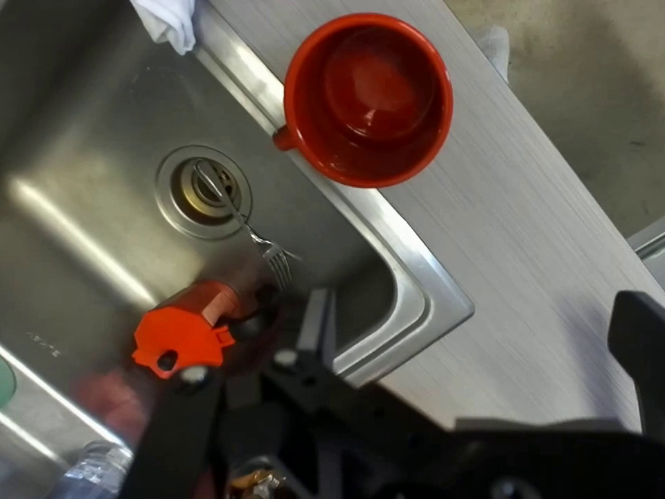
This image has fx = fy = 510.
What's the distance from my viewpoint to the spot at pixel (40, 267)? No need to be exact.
Its depth is about 61 cm.
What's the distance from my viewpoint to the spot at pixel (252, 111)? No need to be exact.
Its depth is about 37 cm.
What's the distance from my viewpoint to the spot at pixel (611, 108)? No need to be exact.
Its depth is about 116 cm.
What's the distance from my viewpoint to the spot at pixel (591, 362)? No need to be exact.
Its depth is about 39 cm.
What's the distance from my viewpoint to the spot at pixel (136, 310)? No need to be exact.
Its depth is about 66 cm.
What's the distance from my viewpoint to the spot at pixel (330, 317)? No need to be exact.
Its depth is about 14 cm.
